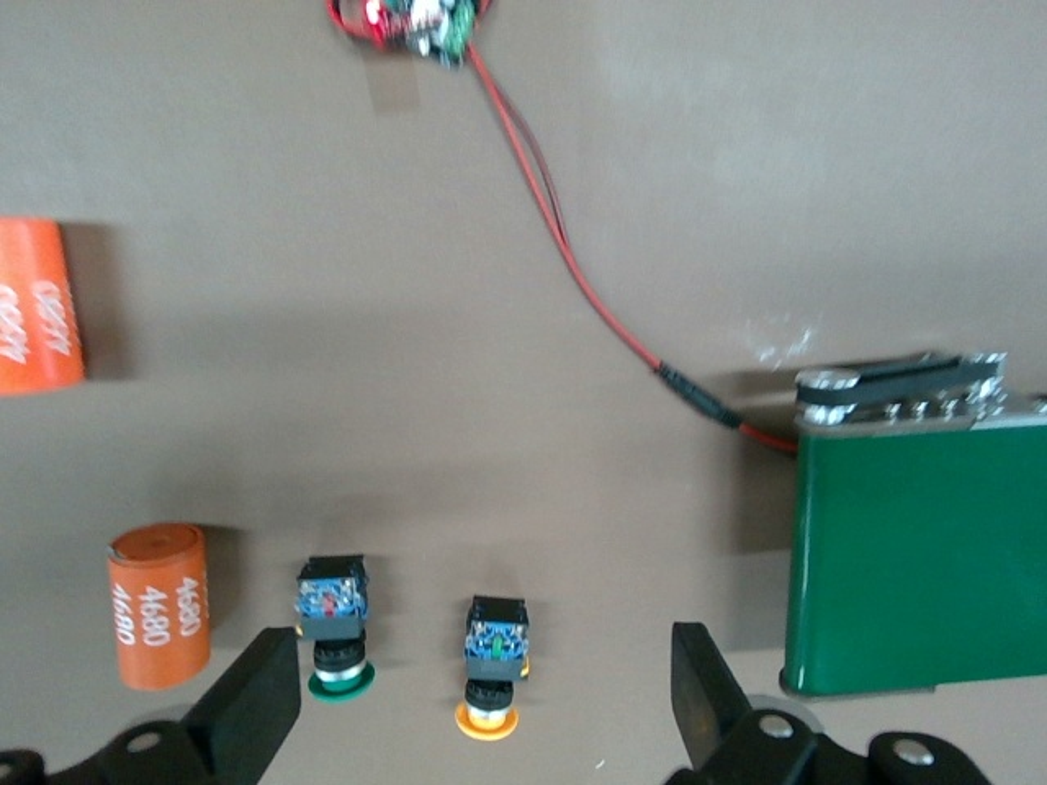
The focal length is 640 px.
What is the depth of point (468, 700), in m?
0.379
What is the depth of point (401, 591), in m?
0.387
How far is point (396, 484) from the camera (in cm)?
36.7
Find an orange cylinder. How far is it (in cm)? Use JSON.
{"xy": [157, 604], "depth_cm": 33.3}
